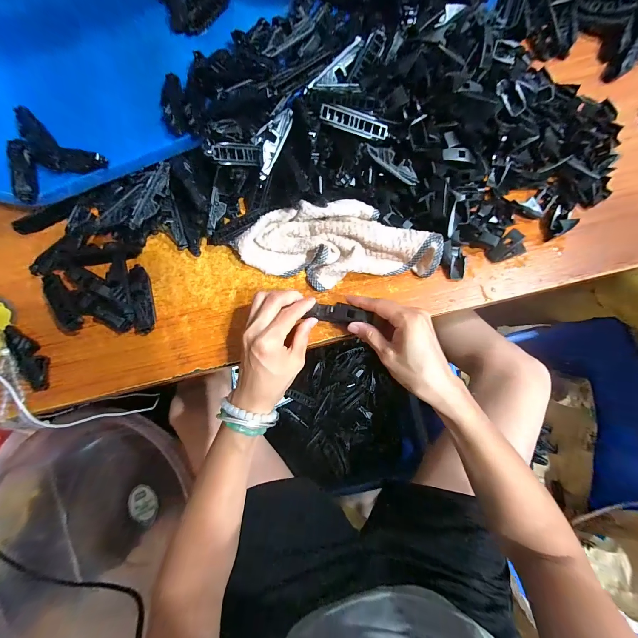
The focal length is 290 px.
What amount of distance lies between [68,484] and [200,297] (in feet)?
1.722

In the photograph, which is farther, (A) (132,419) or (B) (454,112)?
(A) (132,419)

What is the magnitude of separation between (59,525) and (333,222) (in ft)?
2.459

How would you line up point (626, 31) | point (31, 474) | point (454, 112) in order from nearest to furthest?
point (454, 112) → point (626, 31) → point (31, 474)

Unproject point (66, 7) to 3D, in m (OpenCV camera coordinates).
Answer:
(-0.330, -0.409, 0.384)

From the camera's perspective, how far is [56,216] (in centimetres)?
36.1

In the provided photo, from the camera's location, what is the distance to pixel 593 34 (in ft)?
1.267

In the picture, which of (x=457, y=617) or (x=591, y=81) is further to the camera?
(x=591, y=81)

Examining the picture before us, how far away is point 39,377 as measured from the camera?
1.052ft

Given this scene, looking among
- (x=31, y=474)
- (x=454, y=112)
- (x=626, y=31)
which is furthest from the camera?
(x=31, y=474)

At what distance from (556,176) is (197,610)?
1.950 ft

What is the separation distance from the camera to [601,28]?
38.0 centimetres

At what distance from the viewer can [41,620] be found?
53.6 centimetres

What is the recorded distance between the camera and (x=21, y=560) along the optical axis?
0.528 metres

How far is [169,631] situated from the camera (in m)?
0.237

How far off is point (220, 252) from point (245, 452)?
9.00 inches

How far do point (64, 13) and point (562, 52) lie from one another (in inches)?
26.60

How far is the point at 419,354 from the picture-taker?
10.27 inches

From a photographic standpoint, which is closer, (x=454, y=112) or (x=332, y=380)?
(x=454, y=112)

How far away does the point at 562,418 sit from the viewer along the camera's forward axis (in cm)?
77.9

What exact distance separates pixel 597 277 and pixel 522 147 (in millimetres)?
180

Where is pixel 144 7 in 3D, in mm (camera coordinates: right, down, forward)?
(-256, -459, 429)

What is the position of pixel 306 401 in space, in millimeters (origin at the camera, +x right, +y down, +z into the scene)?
(-27, 179, 631)
